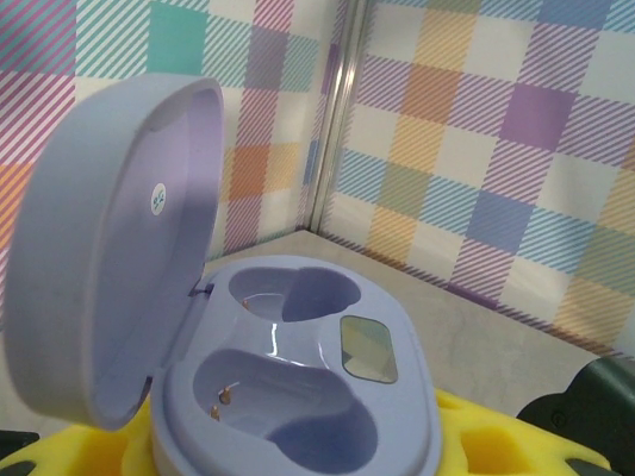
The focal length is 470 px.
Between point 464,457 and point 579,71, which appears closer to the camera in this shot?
point 464,457

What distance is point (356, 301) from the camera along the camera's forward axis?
0.291ft

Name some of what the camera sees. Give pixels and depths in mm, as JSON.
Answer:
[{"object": "case", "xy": [300, 424], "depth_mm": 68}]

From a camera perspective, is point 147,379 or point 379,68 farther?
point 379,68

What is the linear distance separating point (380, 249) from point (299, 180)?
208 mm

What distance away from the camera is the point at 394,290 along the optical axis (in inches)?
29.25

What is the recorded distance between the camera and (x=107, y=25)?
1.553 feet

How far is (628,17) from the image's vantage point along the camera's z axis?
0.656 metres

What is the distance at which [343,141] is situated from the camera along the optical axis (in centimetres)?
91.8

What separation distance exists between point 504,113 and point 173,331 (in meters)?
0.786

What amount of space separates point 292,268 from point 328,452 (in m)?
0.035

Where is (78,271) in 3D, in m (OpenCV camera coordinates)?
(-0.025, 0.004, 0.047)

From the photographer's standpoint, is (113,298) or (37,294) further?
(113,298)

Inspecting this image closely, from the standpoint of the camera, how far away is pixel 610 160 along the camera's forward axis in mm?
700

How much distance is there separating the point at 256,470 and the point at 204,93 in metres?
0.059

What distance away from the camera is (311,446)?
6.8 cm

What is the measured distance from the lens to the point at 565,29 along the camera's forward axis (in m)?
0.695

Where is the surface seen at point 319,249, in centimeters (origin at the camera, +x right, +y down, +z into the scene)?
(0.4, 2.0, 84.2)
